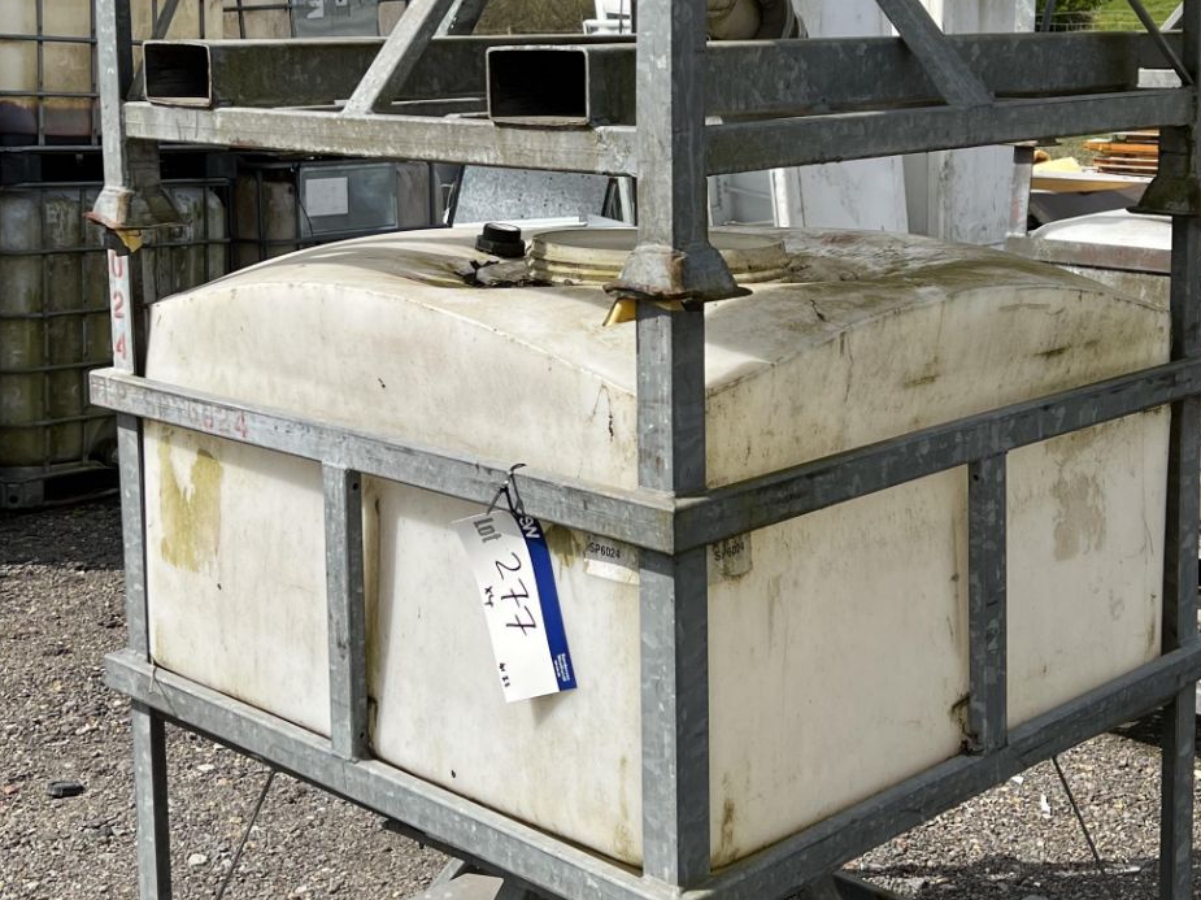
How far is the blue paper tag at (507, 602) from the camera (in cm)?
264.8
